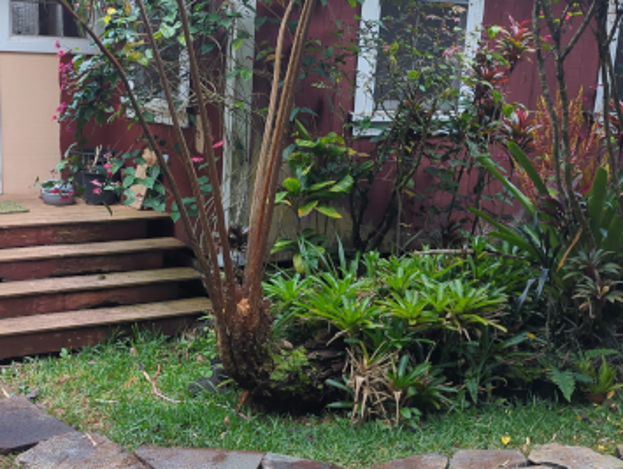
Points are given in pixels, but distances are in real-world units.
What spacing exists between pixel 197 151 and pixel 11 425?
9.94ft

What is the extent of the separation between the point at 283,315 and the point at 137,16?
2753 mm

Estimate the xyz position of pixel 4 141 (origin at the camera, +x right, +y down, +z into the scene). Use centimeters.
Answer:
(-287, -87, 776)

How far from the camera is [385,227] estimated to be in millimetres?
6485

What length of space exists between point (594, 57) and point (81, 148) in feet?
15.4

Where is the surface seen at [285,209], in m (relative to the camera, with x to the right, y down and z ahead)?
(-0.21, -0.18, 6.47)

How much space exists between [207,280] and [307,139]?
2.06m

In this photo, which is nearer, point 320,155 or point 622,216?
point 622,216

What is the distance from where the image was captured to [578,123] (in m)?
6.36

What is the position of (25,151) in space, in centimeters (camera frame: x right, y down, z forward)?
(-271, -78, 786)

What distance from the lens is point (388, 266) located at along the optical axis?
5.57 meters

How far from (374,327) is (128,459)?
1.57 metres

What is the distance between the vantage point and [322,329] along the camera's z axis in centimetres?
501

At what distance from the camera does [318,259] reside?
6074mm

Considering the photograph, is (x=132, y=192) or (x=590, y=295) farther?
(x=132, y=192)

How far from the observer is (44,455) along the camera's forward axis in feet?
13.3

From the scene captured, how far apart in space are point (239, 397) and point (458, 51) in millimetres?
3215

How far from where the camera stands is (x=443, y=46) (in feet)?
21.8

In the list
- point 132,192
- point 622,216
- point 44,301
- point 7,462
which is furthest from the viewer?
point 132,192

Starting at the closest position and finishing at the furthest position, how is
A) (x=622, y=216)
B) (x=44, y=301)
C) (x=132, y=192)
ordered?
1. (x=622, y=216)
2. (x=44, y=301)
3. (x=132, y=192)

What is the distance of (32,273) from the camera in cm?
618

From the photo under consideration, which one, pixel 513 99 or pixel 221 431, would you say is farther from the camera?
pixel 513 99

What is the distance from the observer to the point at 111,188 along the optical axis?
23.4ft
